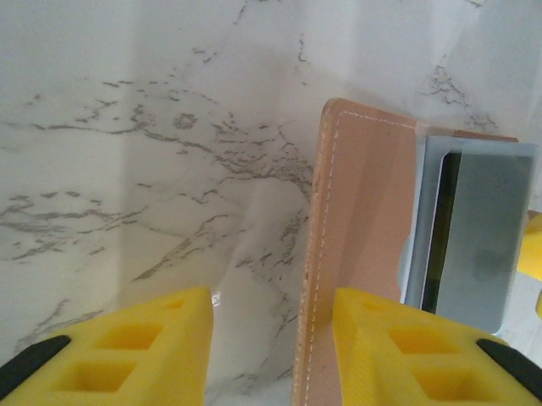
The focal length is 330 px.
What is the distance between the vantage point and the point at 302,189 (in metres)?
0.107

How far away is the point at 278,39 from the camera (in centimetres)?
9.3

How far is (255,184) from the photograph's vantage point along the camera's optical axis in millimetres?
97

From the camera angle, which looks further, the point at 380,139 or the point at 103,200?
the point at 380,139

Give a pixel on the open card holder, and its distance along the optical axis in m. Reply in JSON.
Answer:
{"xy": [356, 254], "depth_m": 0.099}

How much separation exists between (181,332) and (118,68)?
58mm

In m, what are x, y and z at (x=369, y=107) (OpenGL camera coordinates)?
(0.027, 0.026, -0.091)

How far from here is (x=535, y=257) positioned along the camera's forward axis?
6.73 inches

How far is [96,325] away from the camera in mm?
69

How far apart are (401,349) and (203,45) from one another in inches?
3.32

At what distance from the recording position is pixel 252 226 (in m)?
0.099

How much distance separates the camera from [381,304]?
0.259 ft

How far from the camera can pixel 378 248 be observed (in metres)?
0.106

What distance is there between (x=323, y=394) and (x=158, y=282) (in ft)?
0.200

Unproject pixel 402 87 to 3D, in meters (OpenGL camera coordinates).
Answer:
(0.051, 0.044, -0.126)

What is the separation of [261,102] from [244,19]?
22 millimetres

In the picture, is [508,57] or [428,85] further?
[508,57]

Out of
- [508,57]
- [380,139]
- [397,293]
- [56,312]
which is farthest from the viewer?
[508,57]
